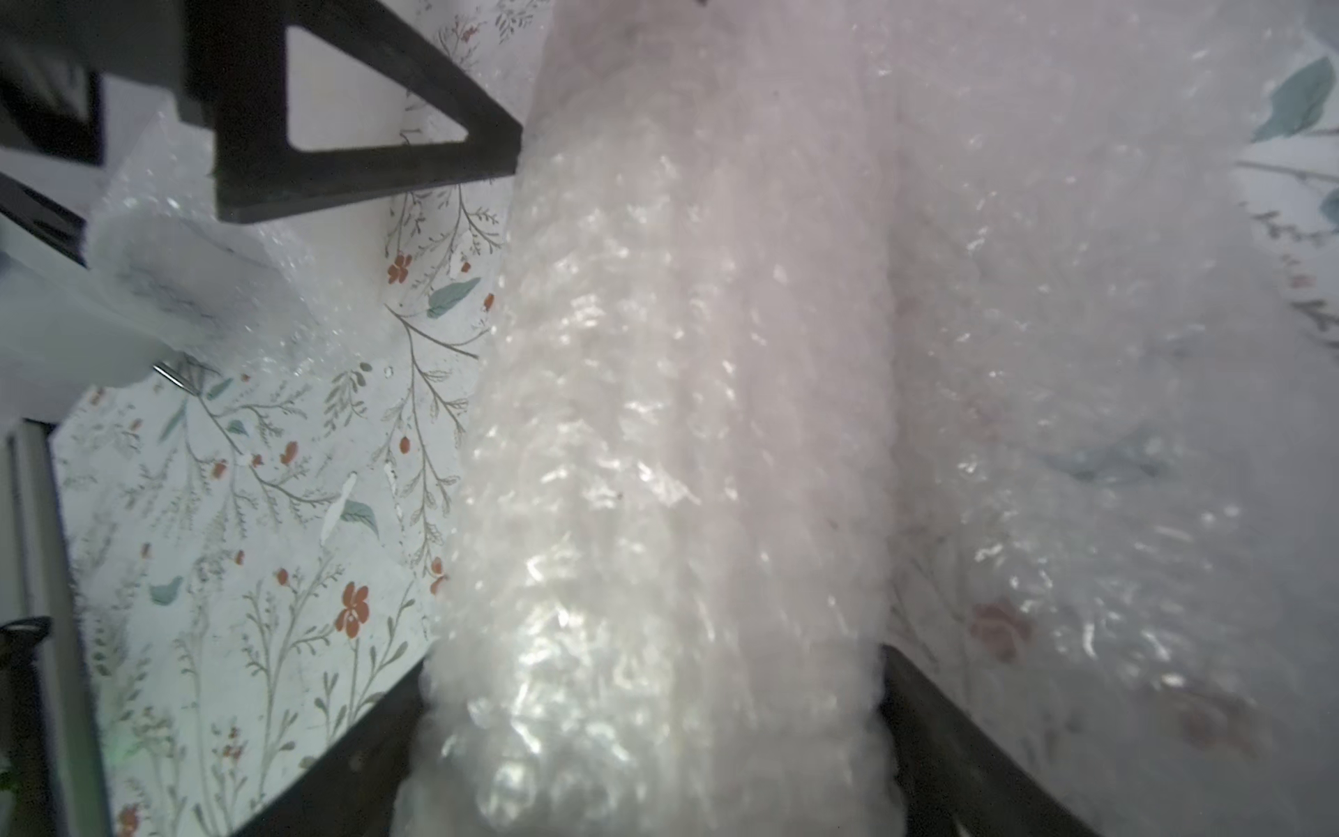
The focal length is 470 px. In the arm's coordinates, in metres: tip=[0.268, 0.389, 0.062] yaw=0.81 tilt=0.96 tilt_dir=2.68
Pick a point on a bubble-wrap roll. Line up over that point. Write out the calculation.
Bubble-wrap roll: pixel (611, 402)
Where the gripper would land: (727, 669)
Error right in the image ≈ 0.009 m, ignoring height (the point only appears left of the landing spot because of the viewpoint)
Error up in the image ≈ 0.037 m
Image right, in the arm's axes = (cos(yaw), sin(yaw)) = (cos(0.81), sin(0.81)) = (0.689, 0.724)
Image up, in the arm's axes = (-sin(yaw), cos(yaw)) = (-0.724, 0.689)
Move = error right × image right + error up × image up = 0.009 × (0.689, 0.724) + 0.037 × (-0.724, 0.689) = (-0.021, 0.032) m
New position = tip + move = (0.268, 0.389) + (-0.021, 0.032) = (0.247, 0.421) m
Length of the move = √((-0.021)² + 0.032²) = 0.038 m
Lined up before moving (within 0.02 m)? 0.038 ≥ 0.02, so no
